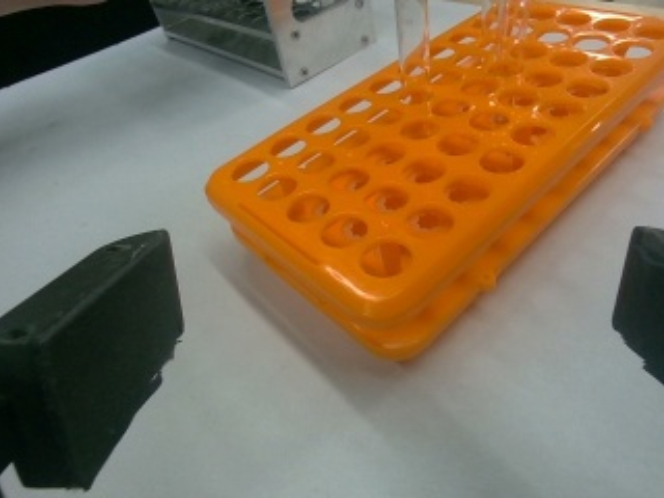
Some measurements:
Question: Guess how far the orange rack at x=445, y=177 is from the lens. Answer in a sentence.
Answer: That's 7.0 inches.

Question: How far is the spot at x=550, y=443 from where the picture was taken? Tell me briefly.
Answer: Estimated at 5.9 inches.

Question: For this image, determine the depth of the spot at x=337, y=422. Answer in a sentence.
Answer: The depth is 6.7 inches.

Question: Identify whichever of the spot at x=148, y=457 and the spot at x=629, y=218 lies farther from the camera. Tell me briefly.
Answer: Farther: the spot at x=629, y=218

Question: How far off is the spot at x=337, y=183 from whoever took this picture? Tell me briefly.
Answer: Somewhere near 7.8 inches.

